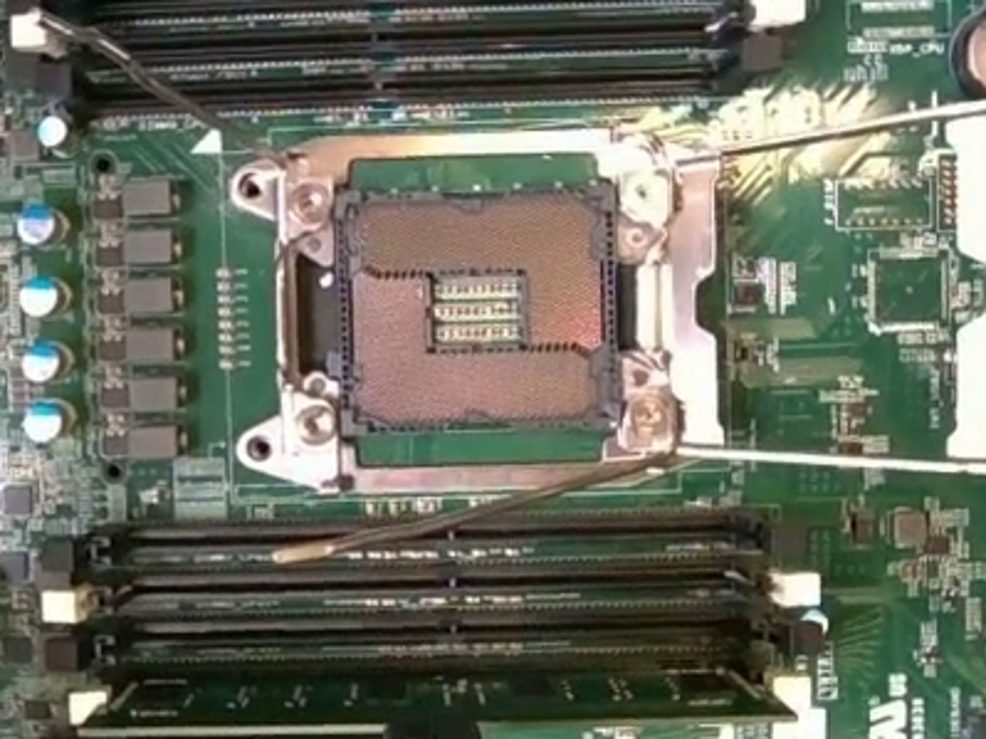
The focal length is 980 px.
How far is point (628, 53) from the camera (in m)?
0.206
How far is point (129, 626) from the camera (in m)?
0.208
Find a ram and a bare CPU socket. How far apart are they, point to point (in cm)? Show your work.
Ram: pixel (441, 698), depth ≈ 19.3 cm
Bare CPU socket: pixel (475, 305), depth ≈ 20.8 cm
Gap in the image plane ≈ 8.0 cm
Depth gap = 20.8 − 19.3 = 1.5 cm
Distance = √(gap in the image plane² + depth gap²) = √(8.0² + 1.5²) = 8.1 cm
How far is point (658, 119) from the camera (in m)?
0.206
